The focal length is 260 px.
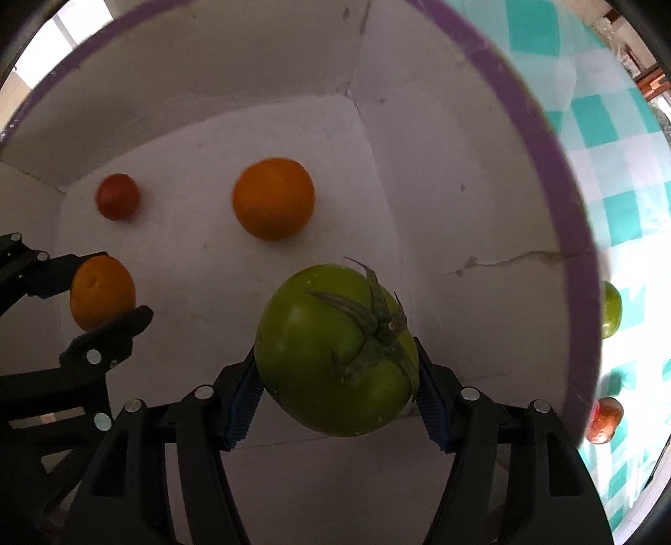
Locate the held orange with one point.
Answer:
(100,291)

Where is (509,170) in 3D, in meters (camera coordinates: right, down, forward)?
(0.059, -0.036, 0.068)

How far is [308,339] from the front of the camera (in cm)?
7.3

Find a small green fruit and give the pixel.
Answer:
(610,309)

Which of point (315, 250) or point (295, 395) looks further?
point (315, 250)

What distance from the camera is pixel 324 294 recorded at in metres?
0.079

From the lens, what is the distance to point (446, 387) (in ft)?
0.251

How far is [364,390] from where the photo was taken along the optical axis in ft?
0.231

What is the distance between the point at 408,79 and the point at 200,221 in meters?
0.147

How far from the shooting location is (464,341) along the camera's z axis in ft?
0.357

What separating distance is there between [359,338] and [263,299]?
87 mm

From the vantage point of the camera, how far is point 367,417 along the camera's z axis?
0.071 m

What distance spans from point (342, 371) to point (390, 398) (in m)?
0.019

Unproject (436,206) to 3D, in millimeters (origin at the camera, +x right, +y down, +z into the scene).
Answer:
(48, -34, 115)

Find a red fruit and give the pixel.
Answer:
[604, 419]

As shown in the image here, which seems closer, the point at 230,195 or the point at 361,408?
the point at 361,408

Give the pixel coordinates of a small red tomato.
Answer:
[117, 195]

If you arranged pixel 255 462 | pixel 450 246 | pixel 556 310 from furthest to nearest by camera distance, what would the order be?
pixel 255 462 → pixel 450 246 → pixel 556 310

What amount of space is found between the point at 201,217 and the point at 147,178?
0.215 feet

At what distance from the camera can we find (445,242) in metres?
0.115

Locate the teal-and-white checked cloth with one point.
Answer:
(620, 201)

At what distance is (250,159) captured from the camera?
0.152m

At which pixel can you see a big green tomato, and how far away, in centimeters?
(335,352), 7.1 centimeters
